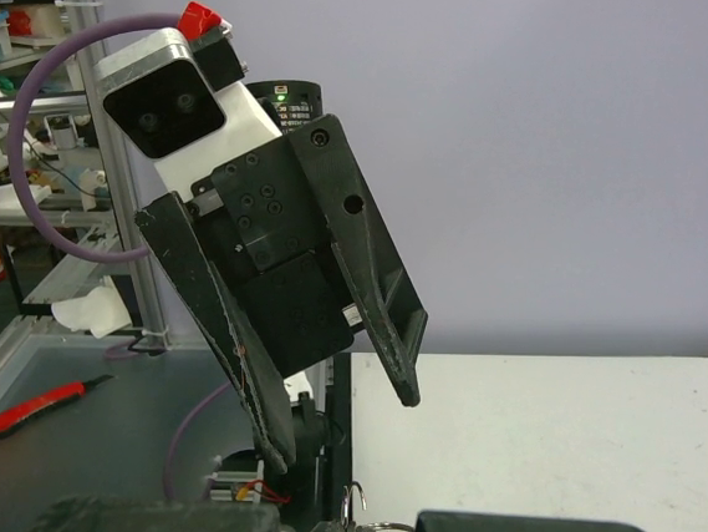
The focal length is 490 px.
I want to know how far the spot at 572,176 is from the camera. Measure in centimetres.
about 64 cm
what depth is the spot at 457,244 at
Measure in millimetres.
about 689 mm
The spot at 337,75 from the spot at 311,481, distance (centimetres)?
about 47 cm
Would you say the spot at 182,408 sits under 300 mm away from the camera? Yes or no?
no
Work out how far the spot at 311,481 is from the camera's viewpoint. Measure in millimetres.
about 559 mm
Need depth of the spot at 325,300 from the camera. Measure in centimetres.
about 21 cm
